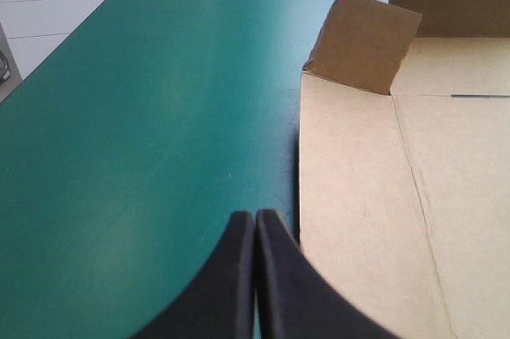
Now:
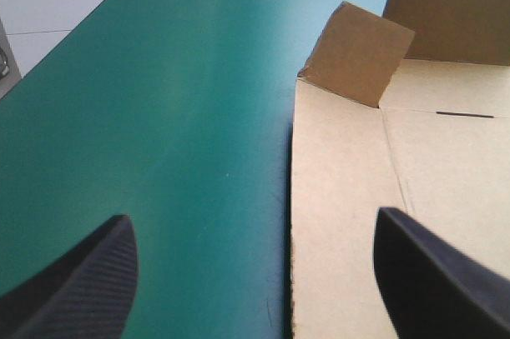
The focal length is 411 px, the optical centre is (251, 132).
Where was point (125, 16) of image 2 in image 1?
[124, 18]
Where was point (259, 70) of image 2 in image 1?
[260, 69]
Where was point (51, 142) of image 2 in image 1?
[49, 146]
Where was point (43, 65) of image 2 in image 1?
[41, 68]
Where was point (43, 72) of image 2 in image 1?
[41, 75]
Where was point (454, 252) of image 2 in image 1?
on the gripper
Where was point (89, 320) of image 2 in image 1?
on the gripper
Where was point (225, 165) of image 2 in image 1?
[229, 165]
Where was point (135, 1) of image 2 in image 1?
[134, 3]
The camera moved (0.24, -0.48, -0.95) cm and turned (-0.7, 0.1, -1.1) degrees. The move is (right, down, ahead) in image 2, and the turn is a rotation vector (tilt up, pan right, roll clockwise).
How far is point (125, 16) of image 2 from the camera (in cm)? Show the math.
Same point in image 1: (124, 18)
Lens distortion: small
Without the rotation = (124, 18) rotated by (0.7, -0.1, 1.1) degrees = (125, 10)
Shift in y = 10 - 16 = -6 px, too small to triangulate
Depth: about 56.0 cm
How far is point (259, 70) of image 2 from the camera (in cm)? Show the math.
Same point in image 1: (260, 69)
Lens distortion: small
Without the rotation = (260, 69) rotated by (0.7, -0.1, 1.1) degrees = (261, 64)
Shift in y = 64 - 70 = -6 px, too small to triangulate
Depth: about 47.6 cm
